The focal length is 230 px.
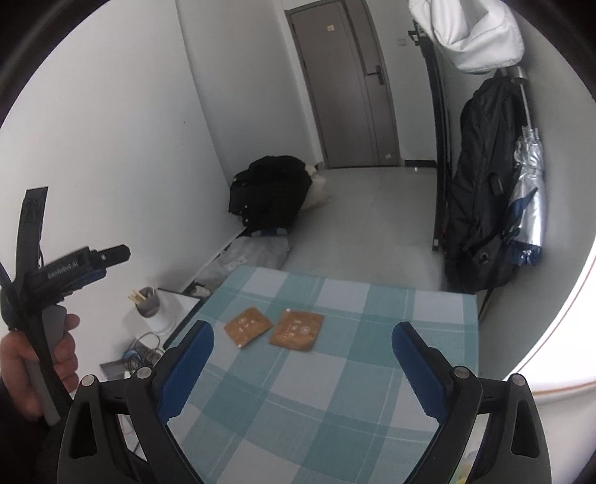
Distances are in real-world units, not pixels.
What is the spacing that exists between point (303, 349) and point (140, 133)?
109.2 centimetres

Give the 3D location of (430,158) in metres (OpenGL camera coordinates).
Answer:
(1.284, 1.017, -1.910)

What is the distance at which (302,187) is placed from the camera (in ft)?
4.061

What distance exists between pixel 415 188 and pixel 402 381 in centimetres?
173.8

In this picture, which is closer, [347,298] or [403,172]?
[347,298]

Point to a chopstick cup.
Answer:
[149, 302]

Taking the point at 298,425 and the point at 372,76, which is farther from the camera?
the point at 372,76

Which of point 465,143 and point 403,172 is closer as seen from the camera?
point 465,143

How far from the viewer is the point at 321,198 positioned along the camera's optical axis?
157.4 cm

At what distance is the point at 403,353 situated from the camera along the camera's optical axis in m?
0.089

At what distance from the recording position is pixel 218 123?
114.3 cm

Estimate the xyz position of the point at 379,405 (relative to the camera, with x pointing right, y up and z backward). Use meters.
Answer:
(0.081, -0.158, -0.201)

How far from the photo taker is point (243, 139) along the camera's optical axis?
1368 millimetres

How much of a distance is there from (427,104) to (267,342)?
2.352m

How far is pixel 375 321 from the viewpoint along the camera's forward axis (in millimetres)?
291

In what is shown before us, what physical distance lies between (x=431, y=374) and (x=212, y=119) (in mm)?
1468

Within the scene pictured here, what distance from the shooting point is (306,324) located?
31.3cm

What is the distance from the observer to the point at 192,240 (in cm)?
109.4
